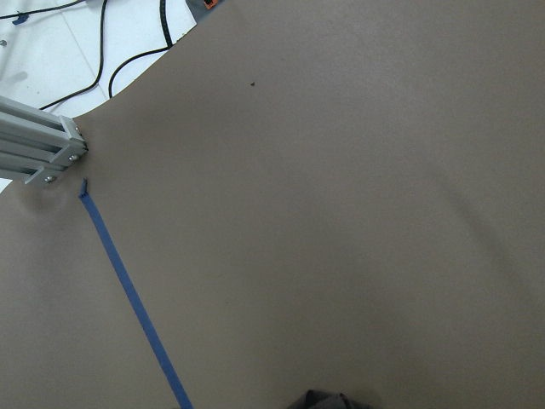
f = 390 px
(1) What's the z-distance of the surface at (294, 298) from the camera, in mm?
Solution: About 294 millimeters.
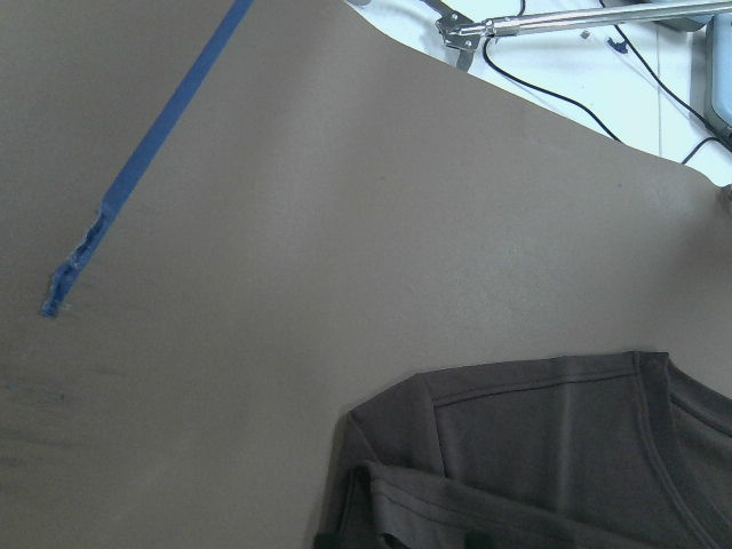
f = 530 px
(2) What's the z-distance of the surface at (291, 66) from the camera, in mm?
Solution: About 328 millimeters.
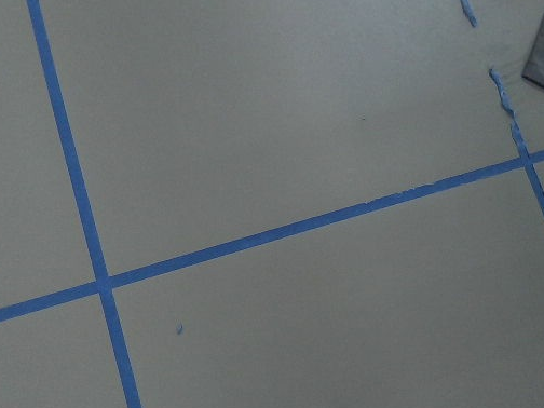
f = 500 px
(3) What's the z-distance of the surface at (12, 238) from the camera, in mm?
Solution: About 406 millimeters.
